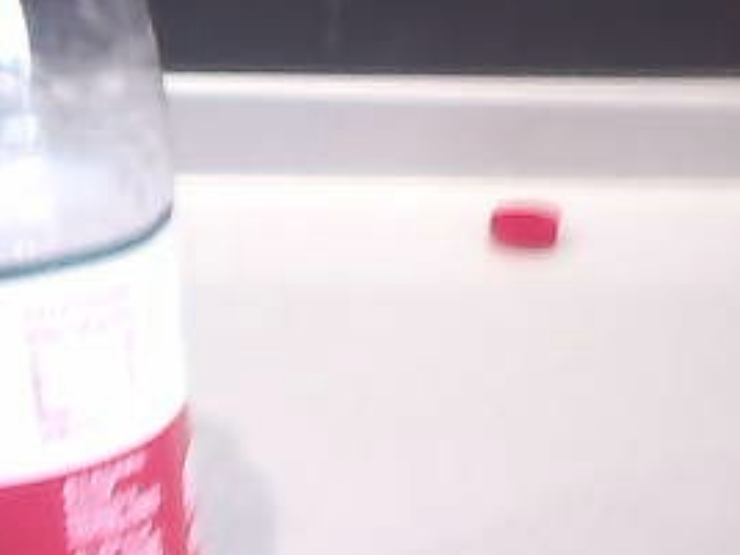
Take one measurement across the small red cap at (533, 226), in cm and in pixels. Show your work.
Actual size ≈ 3.2 cm
Endpoints: (490, 226), (559, 226)
Size in pixels = 559 − 490 = 69 px
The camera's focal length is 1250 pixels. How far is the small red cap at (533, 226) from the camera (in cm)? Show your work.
Depth = focal length × actual size ÷ size in pixels = 1250 × 3.2 ÷ 69 = 58.0 cm
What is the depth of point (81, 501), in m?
0.21
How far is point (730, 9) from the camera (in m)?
0.65
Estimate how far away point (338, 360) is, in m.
0.46
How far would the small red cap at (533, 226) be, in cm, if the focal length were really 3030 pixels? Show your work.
Depth = focal length × actual size ÷ size in pixels = 3030 × 3.2 ÷ 69 = 140.5 cm
